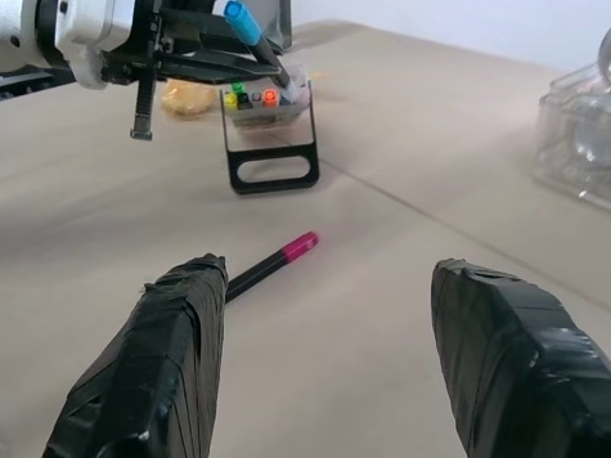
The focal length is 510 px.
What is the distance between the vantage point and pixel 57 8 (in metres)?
0.266

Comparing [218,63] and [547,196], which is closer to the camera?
[218,63]

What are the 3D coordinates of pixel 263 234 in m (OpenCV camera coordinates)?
(-0.031, 0.004, 0.382)

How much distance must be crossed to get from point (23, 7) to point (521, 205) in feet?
1.173

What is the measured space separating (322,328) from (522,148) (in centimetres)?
28.1

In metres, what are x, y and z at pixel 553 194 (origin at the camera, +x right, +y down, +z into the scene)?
(0.192, -0.026, 0.400)

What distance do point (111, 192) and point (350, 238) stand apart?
8.85 inches

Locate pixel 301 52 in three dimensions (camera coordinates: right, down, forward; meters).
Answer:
(-0.004, -0.265, 0.766)

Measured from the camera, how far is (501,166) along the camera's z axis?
44.1 centimetres

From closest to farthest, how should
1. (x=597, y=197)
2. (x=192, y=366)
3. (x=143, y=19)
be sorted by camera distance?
1. (x=192, y=366)
2. (x=143, y=19)
3. (x=597, y=197)

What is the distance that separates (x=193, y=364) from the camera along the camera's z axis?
0.070m

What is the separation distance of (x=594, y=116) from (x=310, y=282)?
0.241 metres

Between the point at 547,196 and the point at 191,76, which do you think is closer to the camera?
the point at 191,76

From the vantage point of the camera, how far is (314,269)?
0.344m

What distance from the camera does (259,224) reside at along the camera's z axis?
394 millimetres

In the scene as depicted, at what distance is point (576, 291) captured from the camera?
0.311m

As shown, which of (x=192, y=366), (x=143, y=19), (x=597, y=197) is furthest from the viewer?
(x=597, y=197)

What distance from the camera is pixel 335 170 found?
45.3 cm

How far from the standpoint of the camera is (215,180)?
0.455m

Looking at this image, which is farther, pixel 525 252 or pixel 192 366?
pixel 525 252

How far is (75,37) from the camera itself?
0.258 metres

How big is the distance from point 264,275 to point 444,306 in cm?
24.5

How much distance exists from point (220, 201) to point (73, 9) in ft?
0.665
